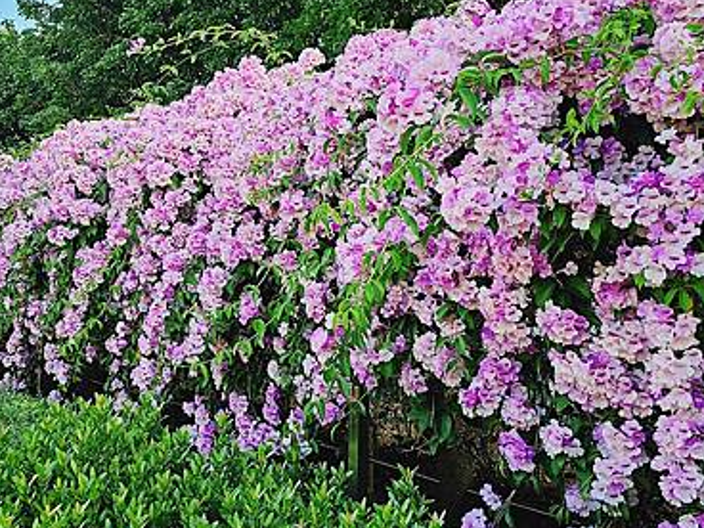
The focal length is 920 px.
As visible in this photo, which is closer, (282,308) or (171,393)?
(282,308)

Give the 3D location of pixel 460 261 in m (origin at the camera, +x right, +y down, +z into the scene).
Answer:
(0.25, -0.01, 2.17)

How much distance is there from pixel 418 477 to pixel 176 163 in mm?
1641

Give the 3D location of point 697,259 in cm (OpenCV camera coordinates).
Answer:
(67, -1, 182)

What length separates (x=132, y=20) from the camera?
13.2m

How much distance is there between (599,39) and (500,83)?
0.82 feet

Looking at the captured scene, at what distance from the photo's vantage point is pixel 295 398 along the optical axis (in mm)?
3122

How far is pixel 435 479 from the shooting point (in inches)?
114

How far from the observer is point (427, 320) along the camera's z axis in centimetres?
226

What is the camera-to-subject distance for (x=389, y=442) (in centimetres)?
301

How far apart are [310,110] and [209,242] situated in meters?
0.74

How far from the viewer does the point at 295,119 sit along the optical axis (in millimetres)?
2976

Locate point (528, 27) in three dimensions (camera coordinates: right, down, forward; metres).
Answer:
(0.40, -0.53, 2.06)

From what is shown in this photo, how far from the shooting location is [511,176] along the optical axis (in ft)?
6.50

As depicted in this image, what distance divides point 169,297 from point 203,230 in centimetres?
35

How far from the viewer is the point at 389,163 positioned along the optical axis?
7.64 feet

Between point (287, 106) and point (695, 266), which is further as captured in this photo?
point (287, 106)

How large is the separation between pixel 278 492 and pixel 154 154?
6.91ft

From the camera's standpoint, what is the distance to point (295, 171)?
9.82ft

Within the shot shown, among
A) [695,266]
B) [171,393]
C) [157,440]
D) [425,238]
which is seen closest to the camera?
[695,266]

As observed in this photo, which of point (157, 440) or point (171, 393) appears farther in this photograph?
point (171, 393)

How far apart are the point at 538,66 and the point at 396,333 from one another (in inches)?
30.9

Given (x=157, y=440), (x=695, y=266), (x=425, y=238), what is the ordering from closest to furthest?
(x=695, y=266) → (x=425, y=238) → (x=157, y=440)
